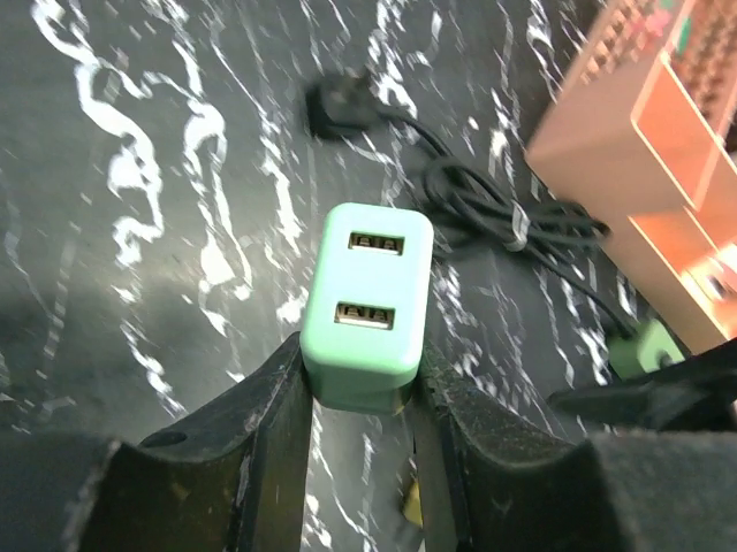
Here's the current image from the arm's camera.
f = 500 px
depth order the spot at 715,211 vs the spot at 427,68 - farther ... The spot at 715,211
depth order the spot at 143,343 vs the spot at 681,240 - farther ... The spot at 681,240
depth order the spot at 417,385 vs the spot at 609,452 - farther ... The spot at 417,385
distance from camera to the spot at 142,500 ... 4.5 centimetres
